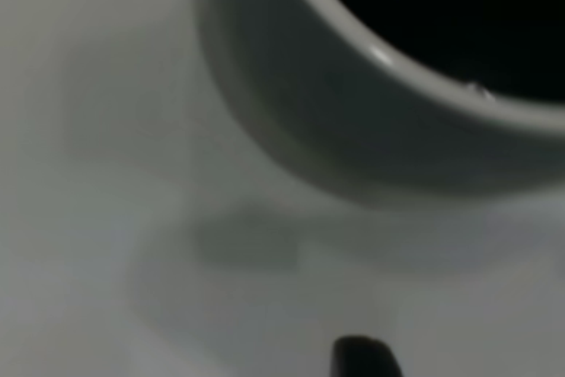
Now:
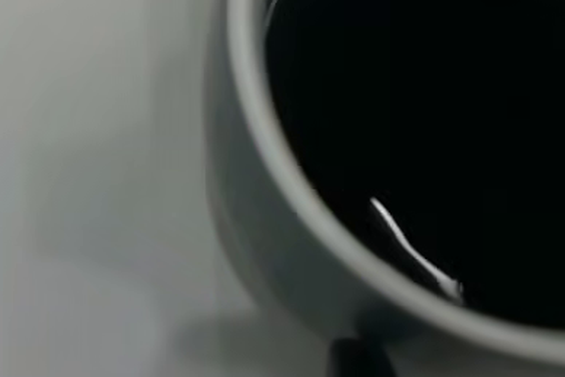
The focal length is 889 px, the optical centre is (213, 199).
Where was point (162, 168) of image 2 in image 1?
out of view
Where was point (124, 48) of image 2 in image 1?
out of view
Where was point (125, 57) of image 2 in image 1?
out of view
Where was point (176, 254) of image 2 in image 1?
out of view
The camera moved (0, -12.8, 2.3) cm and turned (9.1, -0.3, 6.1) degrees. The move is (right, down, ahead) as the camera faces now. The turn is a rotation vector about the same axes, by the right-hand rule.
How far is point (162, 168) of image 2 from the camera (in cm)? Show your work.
Match in image 1: out of view, so can't triangulate
Estimated depth: about 19.1 cm
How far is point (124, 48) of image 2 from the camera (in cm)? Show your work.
Match in image 1: out of view, so can't triangulate
Estimated depth: about 19.7 cm
